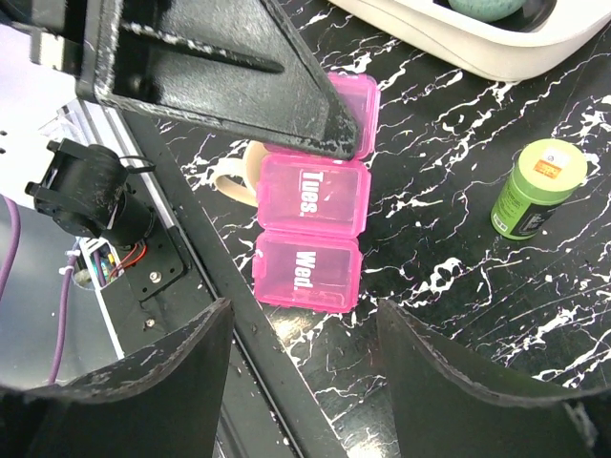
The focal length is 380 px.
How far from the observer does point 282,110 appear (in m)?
0.122

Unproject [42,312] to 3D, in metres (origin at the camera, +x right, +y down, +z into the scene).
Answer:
(-0.344, 0.102, 0.476)

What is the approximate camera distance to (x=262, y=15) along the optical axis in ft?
0.379

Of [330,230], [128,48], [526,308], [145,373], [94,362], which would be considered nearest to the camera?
[145,373]

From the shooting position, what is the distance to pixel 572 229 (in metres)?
0.376

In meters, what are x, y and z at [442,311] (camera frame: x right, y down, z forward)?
(0.134, 0.079, 0.374)

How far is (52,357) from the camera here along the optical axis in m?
0.449

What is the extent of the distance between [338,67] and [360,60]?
3.2cm

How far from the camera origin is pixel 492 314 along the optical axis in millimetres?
363

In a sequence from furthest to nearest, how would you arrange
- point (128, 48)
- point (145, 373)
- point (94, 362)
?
point (94, 362) → point (128, 48) → point (145, 373)

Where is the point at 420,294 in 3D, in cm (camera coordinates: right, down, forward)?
(11.5, 6.3, 38.5)

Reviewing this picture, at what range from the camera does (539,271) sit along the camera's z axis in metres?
0.368

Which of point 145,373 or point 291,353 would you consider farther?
point 291,353

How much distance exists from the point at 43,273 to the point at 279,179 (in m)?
0.512

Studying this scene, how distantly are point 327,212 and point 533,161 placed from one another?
24.8 centimetres

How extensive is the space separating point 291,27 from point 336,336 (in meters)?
0.324

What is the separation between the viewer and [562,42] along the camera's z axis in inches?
14.91

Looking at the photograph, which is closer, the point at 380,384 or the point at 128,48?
the point at 128,48

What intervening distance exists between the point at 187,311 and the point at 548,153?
0.393 m

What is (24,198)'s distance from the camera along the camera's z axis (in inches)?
13.71

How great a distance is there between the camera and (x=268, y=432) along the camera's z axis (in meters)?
0.367

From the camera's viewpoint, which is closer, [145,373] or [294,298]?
[145,373]
